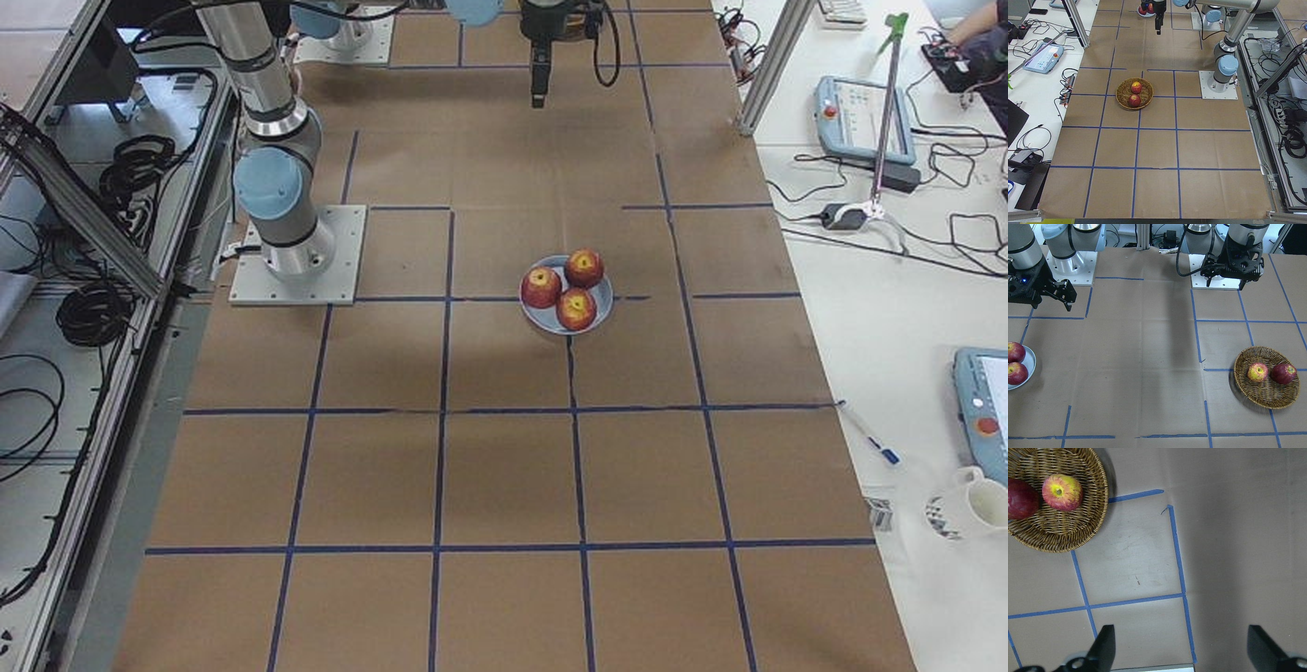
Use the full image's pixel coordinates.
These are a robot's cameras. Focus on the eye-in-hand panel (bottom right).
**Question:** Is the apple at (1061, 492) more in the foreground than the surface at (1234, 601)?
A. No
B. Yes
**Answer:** B

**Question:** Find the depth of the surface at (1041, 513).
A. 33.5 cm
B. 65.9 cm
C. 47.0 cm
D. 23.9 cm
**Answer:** C

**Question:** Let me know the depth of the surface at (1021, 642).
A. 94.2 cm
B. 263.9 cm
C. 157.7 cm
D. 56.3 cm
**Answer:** D

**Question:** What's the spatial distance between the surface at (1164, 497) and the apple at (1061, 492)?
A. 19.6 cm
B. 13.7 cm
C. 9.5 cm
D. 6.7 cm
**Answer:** A

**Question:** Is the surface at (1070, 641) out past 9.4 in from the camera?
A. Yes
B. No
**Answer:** A

